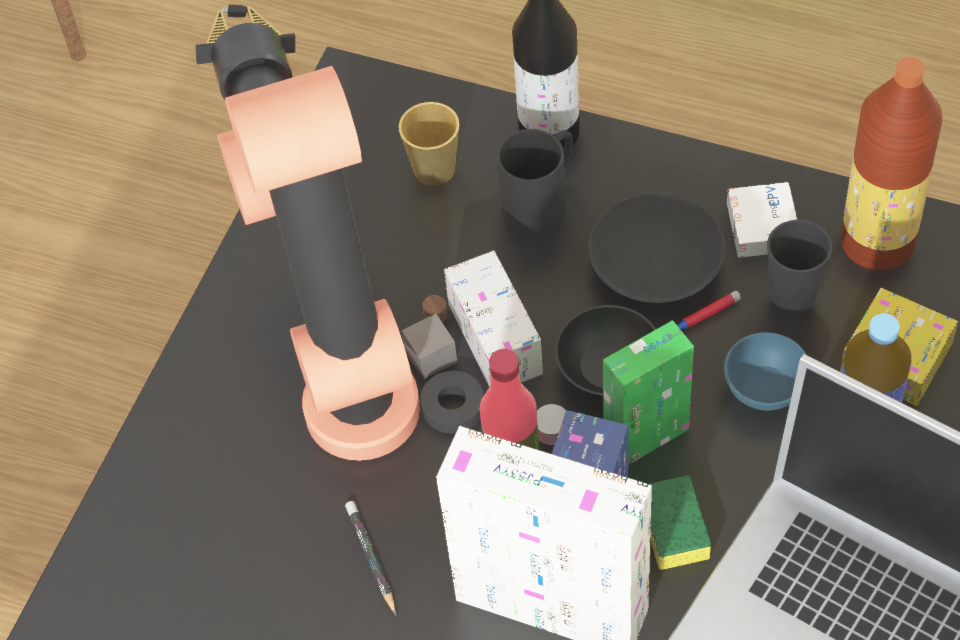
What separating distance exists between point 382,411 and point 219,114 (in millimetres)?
1313

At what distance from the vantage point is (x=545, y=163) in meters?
2.351

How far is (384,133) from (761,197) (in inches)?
18.93

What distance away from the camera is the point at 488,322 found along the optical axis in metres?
2.195

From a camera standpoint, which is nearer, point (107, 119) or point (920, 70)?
point (920, 70)

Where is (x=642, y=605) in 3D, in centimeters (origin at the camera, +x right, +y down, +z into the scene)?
(16.8, 29.5, 201.9)

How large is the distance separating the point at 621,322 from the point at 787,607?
39.4 cm

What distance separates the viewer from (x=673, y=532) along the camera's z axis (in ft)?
6.824

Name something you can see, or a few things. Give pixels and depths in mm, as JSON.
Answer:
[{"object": "marker", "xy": [709, 310], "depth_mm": 2262}, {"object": "bowl", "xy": [763, 370], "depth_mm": 2222}]

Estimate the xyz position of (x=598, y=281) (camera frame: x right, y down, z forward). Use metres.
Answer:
(0.140, -0.046, 2.308)

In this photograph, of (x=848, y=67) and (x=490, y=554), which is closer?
(x=490, y=554)

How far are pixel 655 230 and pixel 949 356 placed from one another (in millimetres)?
375

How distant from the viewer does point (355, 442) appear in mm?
2166

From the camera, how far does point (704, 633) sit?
2040mm

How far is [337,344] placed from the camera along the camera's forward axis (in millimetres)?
2064

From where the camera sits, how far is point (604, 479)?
1.848 m

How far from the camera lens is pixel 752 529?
6.900 ft
